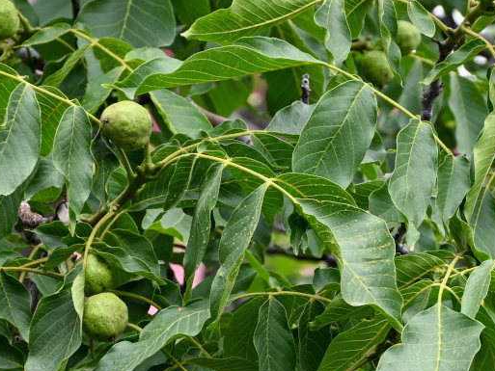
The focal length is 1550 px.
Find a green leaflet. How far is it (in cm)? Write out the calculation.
Location: (219, 65)
Edge pixels: (126, 85), (310, 55)
Span in the image = sqrt((310 - 126)^2 + (85 - 55)^2) = 186 px
Actual span ≈ 12.0 cm
Depth = focal length * actual span / span in the image = 1550 * 12.0 / 186 = 100.0 cm
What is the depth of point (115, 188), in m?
1.092
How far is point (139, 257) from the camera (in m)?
1.024
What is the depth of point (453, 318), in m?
0.890
